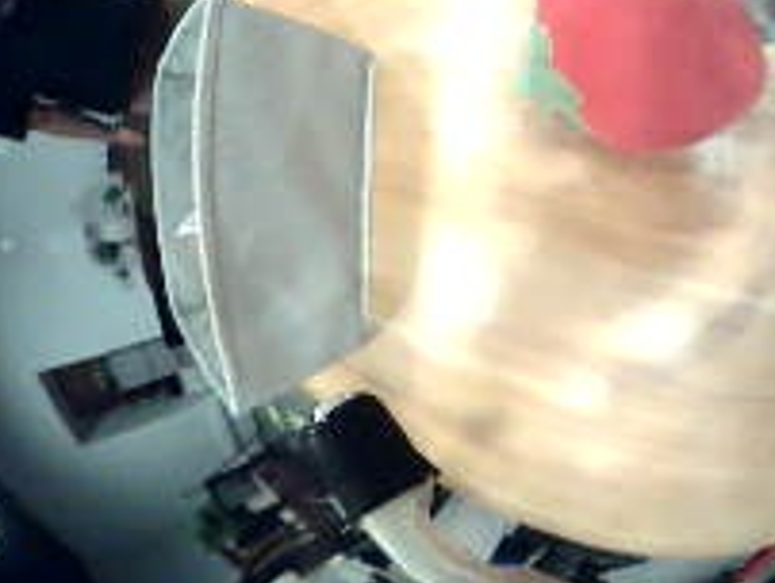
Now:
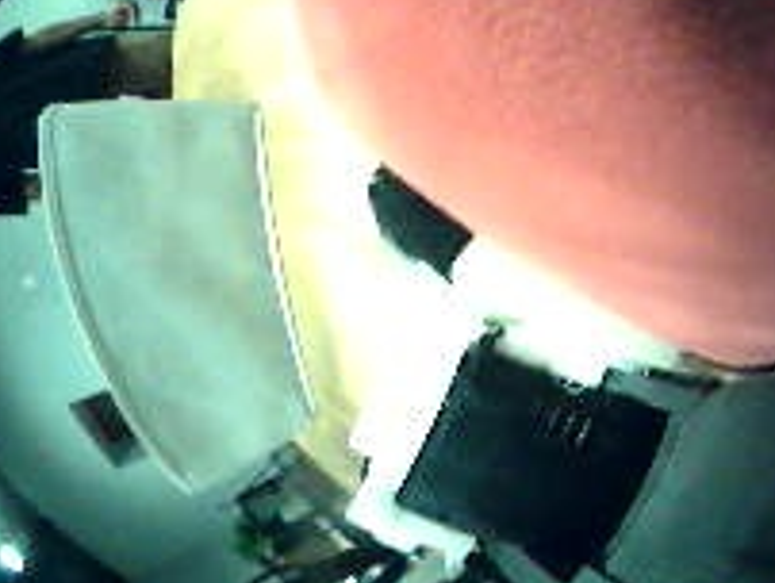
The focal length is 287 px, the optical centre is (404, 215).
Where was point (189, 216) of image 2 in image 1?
[318, 119]
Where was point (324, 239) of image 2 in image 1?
[430, 150]
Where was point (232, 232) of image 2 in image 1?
[342, 142]
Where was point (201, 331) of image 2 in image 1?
[303, 222]
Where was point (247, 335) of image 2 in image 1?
[335, 237]
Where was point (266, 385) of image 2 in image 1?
[337, 291]
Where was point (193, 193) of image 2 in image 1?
[323, 102]
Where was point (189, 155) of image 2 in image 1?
[325, 72]
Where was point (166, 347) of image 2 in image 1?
[272, 229]
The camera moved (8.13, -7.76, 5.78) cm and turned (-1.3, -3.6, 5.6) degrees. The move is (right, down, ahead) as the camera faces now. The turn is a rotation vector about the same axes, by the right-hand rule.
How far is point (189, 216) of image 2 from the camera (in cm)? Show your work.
In image 1: (318, 119)
Lens distortion: too large to triangulate
Depth ≈ 16.7 cm
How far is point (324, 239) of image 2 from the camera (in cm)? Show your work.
In image 1: (430, 150)
Lens distortion: small
Without the rotation = (430, 150) rotated by (1.3, 3.6, -5.6) degrees = (442, 139)
Shift in x = 442 - 324 = 118 px
Pixels from centre = 442 - 404 = 38 px
Depth = (focal length × move right - pixels from centre × move ahead) / shift = (287 × 8.13 - 38 × 5.78) / 118 = (2333.31 - 219.64) / 118 = 2113.67 / 118 = 17.9 cm
